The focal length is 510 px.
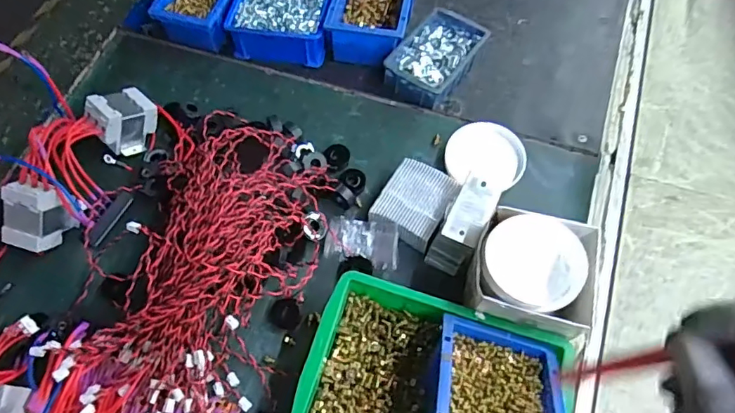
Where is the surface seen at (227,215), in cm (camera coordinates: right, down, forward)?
(-15.2, 1.0, 53.4)

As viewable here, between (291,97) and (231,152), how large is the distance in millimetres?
159

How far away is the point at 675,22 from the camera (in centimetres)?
83.0

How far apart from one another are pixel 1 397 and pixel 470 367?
466mm

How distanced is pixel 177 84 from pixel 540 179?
1.761ft

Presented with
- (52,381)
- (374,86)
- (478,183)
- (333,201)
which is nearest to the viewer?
(52,381)

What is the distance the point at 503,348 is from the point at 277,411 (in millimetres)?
249

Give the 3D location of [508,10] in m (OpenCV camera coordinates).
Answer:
(0.217, -0.307, 0.833)

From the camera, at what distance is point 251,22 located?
0.737 metres

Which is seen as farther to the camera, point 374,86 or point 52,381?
point 374,86

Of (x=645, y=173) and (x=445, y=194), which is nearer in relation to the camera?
(x=445, y=194)

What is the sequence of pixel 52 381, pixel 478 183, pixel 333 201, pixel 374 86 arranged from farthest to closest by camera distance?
1. pixel 374 86
2. pixel 333 201
3. pixel 478 183
4. pixel 52 381

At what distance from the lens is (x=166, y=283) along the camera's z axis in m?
0.518

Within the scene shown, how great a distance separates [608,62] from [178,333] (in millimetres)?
707

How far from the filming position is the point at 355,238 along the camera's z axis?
625 mm

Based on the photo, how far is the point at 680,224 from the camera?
681 millimetres

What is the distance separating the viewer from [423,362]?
1.807 feet

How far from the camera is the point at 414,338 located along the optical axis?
56.4 centimetres

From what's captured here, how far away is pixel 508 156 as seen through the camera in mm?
676

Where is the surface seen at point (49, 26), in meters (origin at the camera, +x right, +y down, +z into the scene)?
(-1.117, -0.633, 1.685)

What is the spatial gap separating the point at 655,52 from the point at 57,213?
34.33 inches

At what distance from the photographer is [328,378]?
20.95 inches

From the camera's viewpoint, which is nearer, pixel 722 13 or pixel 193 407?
pixel 193 407
